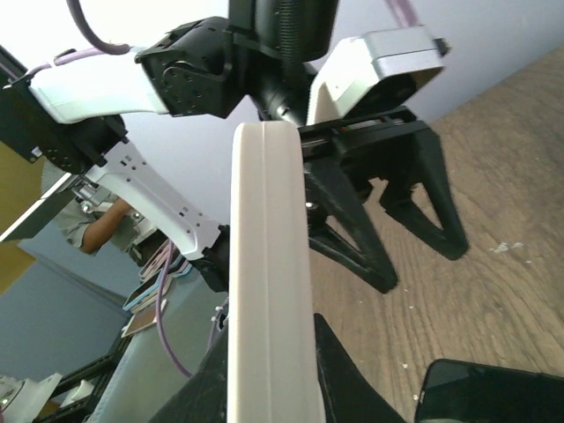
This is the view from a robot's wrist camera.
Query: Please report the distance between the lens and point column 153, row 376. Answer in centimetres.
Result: 66.9
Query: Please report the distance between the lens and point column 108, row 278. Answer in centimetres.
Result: 328.0
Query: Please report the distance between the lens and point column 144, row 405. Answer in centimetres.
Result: 61.8
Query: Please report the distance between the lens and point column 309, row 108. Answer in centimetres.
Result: 23.0
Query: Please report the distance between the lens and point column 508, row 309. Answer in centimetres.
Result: 32.0
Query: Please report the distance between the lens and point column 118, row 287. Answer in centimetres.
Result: 334.6
